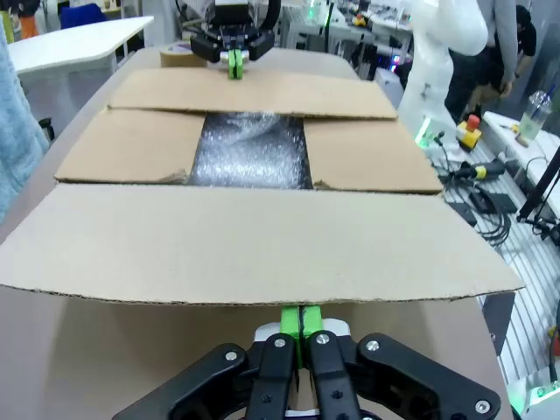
**Question:** Need depth of the spot at pixel (36, 93) from the camera.
1: 480.8 cm 2: 124.1 cm 3: 244.2 cm 4: 63.0 cm
**Answer:** 3

**Question:** Find the distance between the spot at pixel (320, 190) and the camera.
1: 18.3 cm 2: 26.7 cm 3: 12.6 cm
**Answer:** 2

**Question:** Does the spot at pixel (372, 151) lie farther from the camera than the spot at pixel (318, 362)?
1: Yes 2: No
**Answer:** 1

**Question:** what's the real distance the spot at pixel (320, 190) to the spot at pixel (537, 80)
1: 193.8 cm 2: 357.7 cm
**Answer:** 2

**Question:** Quick one: how much further out is the spot at pixel (537, 80) than the spot at pixel (75, 190)?
1: 204.8 cm 2: 380.8 cm
**Answer:** 1

